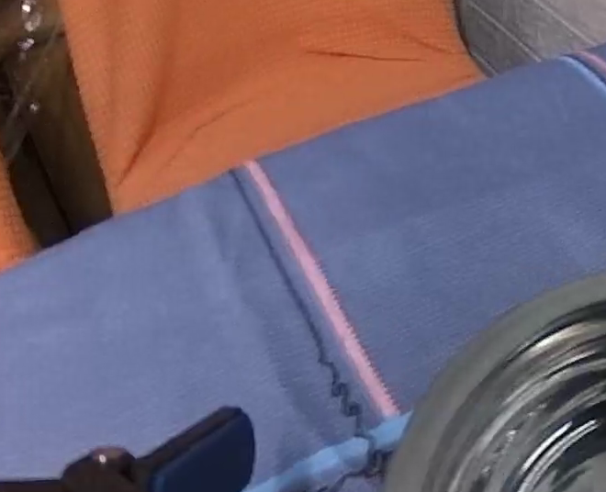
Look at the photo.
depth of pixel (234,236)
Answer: 23.4 centimeters
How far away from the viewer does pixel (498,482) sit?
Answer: 14.0 centimeters
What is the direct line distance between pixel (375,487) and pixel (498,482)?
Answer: 4.1 centimeters
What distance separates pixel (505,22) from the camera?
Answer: 80.2 centimeters
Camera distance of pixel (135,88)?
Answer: 61.0 centimeters
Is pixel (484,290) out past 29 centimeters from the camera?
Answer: no
